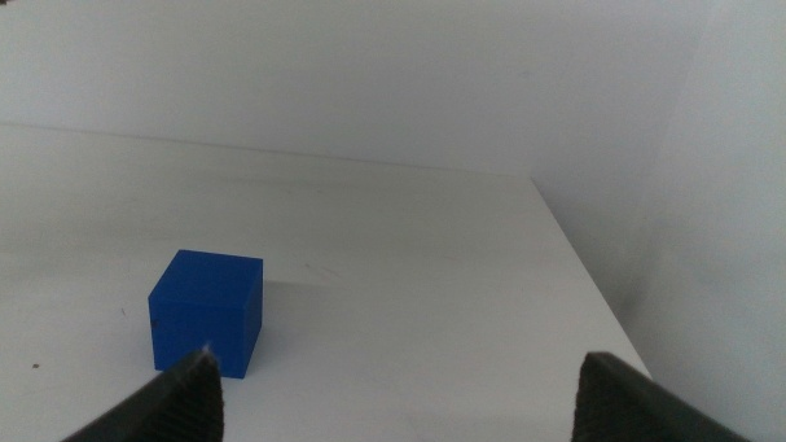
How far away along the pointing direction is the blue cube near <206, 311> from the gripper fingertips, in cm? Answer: About 17.9 cm.
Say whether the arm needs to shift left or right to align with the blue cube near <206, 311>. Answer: Left.
